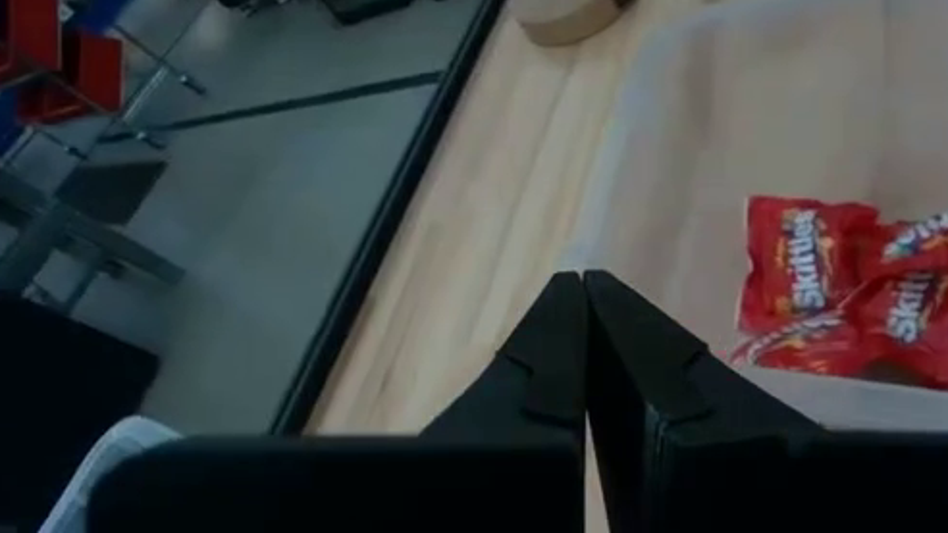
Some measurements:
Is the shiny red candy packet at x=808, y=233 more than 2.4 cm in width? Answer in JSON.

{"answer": true}

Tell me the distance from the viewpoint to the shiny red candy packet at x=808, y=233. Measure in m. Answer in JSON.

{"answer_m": 0.339}

